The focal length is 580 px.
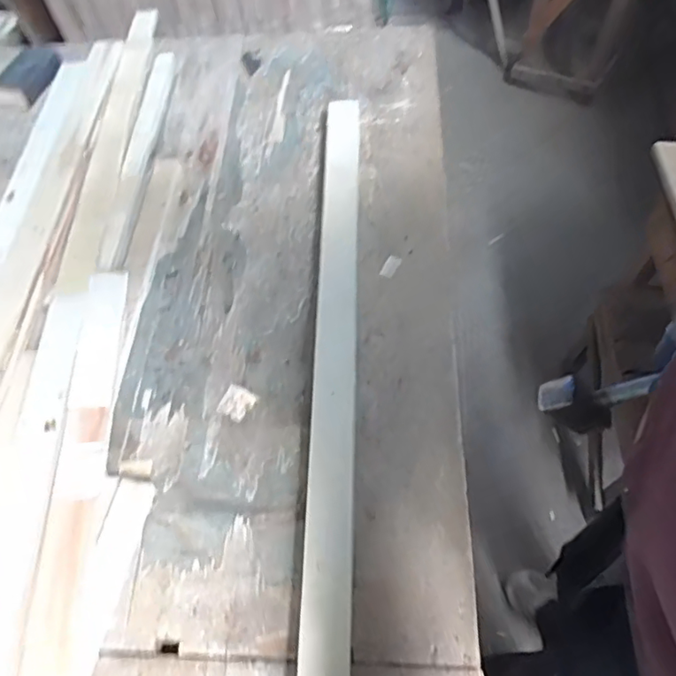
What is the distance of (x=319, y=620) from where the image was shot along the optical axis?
0.541m

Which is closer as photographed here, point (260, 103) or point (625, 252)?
point (260, 103)

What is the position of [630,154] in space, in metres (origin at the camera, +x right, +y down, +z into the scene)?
(1.030, -0.641, 2.082)

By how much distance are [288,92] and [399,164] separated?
0.949 ft

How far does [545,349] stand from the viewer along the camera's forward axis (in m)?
1.631

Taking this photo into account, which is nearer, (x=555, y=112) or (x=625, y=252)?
(x=625, y=252)

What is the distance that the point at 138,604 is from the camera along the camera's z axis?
584 millimetres

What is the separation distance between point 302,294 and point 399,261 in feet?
0.491

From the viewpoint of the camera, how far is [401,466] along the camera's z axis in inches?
26.18

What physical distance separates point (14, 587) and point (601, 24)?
7.449ft

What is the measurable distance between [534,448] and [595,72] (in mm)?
1450

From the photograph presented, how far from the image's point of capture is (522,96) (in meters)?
2.191

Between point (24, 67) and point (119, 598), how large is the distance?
95.8 centimetres

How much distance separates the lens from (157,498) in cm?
64.6

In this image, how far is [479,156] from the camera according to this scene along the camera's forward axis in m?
2.012

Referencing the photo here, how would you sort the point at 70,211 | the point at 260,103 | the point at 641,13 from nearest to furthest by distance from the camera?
the point at 70,211 < the point at 260,103 < the point at 641,13

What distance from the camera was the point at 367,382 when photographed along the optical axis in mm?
740

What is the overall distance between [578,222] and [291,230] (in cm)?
124.6

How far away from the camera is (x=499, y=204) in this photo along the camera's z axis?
6.002 ft

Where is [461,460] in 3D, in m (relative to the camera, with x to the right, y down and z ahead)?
(0.144, 0.144, 0.663)

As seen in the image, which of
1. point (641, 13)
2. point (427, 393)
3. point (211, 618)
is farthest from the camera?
point (641, 13)

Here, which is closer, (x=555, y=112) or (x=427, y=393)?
(x=427, y=393)

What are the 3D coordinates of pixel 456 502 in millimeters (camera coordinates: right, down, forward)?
(133, 185, 635)
